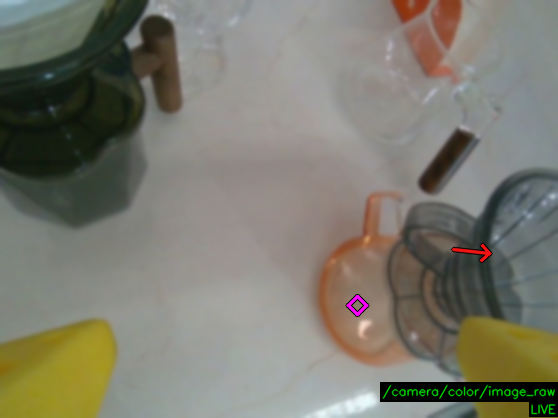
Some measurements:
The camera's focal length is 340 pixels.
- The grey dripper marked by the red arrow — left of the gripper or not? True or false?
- false
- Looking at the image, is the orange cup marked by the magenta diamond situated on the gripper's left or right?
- Confirmed: right.
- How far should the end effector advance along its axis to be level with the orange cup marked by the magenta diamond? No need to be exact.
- Approx. 15 centimetres.
